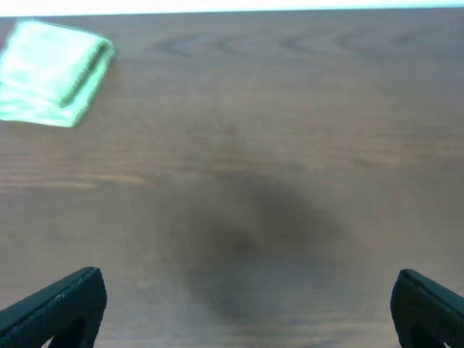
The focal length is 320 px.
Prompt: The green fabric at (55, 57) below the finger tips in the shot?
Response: No.

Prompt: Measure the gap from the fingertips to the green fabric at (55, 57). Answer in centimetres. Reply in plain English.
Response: Right now, the green fabric at (55, 57) is 43.7 cm from the gripper tips.

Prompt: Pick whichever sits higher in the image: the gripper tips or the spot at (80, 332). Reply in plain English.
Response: In the image, the gripper tips appear higher than the spot at (80, 332).

